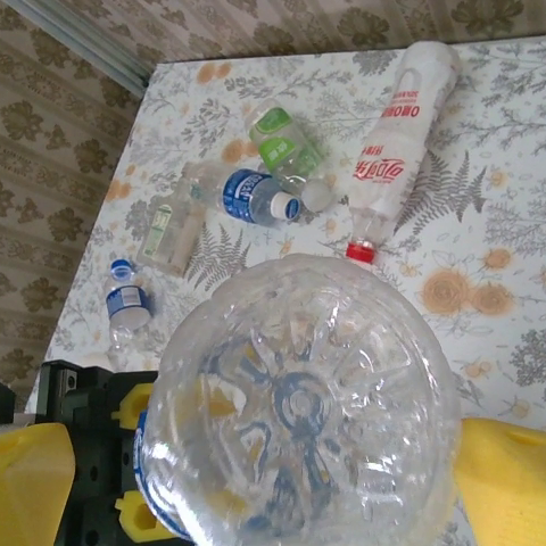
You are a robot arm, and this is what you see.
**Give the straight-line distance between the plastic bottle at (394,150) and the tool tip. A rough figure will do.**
41 cm

